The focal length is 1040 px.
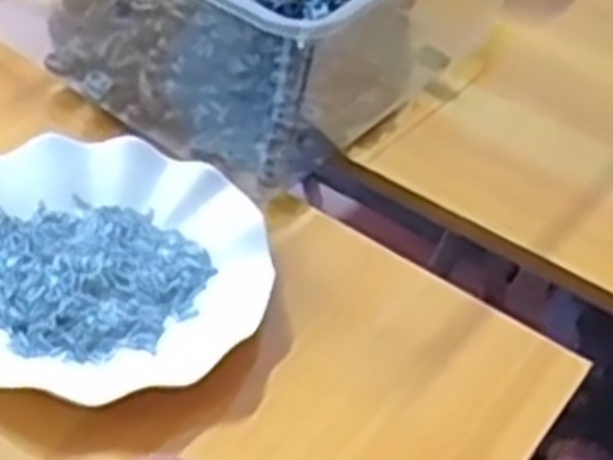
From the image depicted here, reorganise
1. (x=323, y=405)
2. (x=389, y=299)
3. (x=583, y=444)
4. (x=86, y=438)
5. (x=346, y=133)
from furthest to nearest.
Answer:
(x=583, y=444) > (x=346, y=133) > (x=389, y=299) > (x=323, y=405) > (x=86, y=438)

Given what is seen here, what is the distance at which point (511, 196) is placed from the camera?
26.24 inches

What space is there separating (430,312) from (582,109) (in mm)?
247

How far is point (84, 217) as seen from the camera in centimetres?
57.0

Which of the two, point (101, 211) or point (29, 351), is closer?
point (29, 351)

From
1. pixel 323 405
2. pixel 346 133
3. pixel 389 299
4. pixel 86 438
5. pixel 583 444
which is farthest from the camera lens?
pixel 583 444

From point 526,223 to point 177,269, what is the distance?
22.3cm

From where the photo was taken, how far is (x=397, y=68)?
2.374 ft

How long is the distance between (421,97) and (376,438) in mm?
283

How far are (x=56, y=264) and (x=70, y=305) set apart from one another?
3.2cm

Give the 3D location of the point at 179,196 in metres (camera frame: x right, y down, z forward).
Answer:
(-0.072, -0.019, 0.586)

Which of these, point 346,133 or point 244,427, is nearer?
point 244,427

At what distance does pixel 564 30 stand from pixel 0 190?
456mm

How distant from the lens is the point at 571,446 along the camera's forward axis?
98.9cm

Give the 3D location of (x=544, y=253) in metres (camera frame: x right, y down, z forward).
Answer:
(0.137, 0.014, 0.625)

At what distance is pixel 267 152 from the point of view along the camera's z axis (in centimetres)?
61.9

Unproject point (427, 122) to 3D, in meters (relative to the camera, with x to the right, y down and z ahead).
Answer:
(0.079, -0.071, 0.710)

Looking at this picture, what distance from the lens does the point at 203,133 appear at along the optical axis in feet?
2.060

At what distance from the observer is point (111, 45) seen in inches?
26.46

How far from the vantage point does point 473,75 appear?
0.745 meters

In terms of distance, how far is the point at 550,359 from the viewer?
22.27 inches

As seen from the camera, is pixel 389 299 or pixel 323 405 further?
pixel 389 299

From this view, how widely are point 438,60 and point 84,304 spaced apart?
0.325 m
